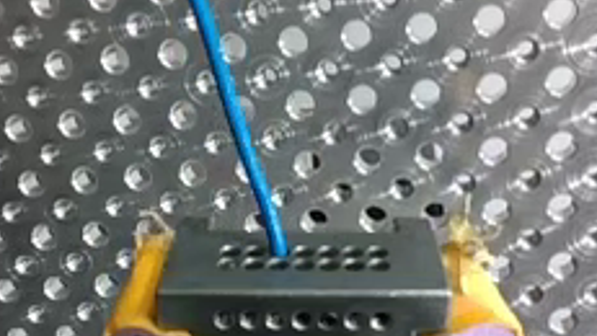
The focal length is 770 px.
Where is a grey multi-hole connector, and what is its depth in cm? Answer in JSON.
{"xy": [357, 285], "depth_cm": 12.1}
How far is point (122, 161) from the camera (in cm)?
26.3
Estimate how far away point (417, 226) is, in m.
0.135
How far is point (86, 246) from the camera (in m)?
0.277
